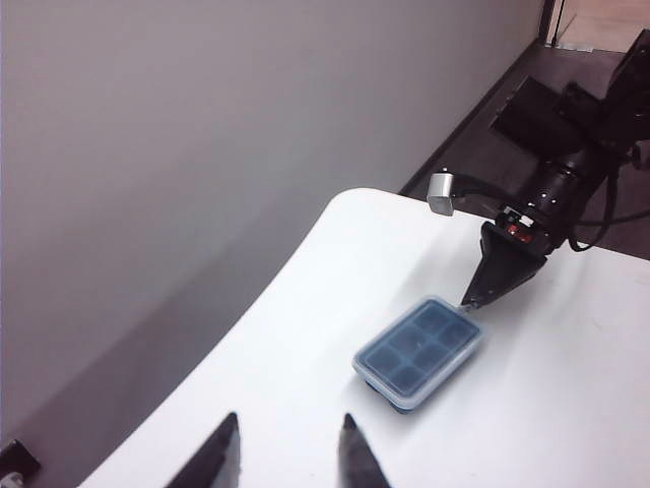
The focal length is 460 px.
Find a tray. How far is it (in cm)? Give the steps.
Location: (418, 352)
Edge pixels: (392, 324), (446, 378)
Size in the image = sqrt((446 - 392)^2 + (378 - 324)^2) = 76 px
Actual size: about 6.7 cm
Distance from the camera = focal length * actual size / size in the image = 460 * 6.7 / 76 = 40.6 cm
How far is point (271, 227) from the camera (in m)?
1.113
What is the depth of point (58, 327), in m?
0.701
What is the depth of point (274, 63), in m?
0.939
